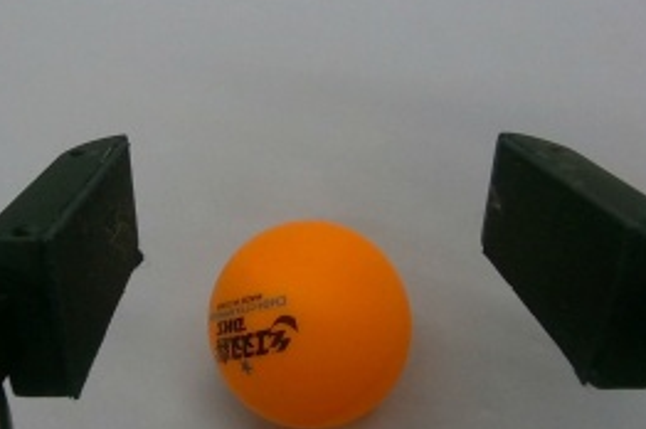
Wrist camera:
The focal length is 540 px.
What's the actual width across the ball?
~3.7 cm
